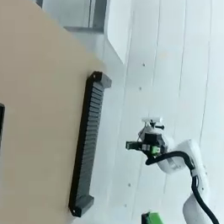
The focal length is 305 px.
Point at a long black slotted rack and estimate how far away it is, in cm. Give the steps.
Location: (86, 144)
Edges: (78, 217), (100, 72)
Size in the image = sqrt((100 - 78)**2 + (217 - 72)**2) = 147 px
Real size ~ 47.9 cm
Distance = focal length * real size / size in the image = 305 * 47.9 / 147 = 99.4 cm
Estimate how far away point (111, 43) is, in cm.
126.4
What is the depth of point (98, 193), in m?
2.130
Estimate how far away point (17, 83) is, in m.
0.533
